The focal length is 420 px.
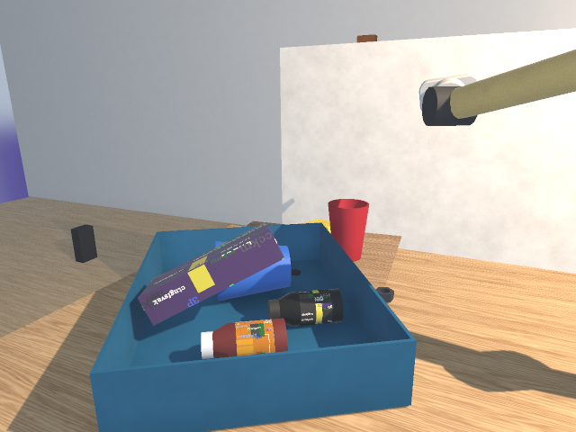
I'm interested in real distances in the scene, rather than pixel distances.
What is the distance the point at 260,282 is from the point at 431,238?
0.68m

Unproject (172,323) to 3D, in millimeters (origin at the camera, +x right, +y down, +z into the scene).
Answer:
(-160, 149, 577)

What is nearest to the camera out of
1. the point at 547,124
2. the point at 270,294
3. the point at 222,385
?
the point at 222,385

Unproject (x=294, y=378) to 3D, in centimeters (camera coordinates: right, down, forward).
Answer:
(0.6, 15.4, 39.4)

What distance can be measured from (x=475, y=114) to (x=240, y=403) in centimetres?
48.0

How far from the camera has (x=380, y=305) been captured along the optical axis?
48.6cm

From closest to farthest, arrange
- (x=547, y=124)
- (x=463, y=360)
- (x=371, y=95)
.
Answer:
(x=463, y=360) < (x=547, y=124) < (x=371, y=95)

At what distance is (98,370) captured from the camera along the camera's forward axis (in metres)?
0.36

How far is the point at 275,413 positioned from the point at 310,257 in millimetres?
413

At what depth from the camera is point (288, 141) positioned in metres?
1.25

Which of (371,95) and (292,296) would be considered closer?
(292,296)

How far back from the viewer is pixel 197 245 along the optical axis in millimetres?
754

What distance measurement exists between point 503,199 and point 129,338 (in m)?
0.92

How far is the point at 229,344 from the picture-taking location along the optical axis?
46.8cm

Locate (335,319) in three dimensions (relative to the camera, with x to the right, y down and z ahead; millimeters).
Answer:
(63, 139, 558)

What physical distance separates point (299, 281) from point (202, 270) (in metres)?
0.24

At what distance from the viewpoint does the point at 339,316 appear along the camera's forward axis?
21.85 inches

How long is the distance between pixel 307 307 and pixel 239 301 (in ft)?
0.45

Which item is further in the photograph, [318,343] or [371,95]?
[371,95]

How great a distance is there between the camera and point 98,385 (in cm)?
36.4

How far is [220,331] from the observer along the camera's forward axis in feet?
1.57

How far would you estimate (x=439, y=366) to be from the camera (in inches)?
19.23

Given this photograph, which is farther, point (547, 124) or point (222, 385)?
point (547, 124)
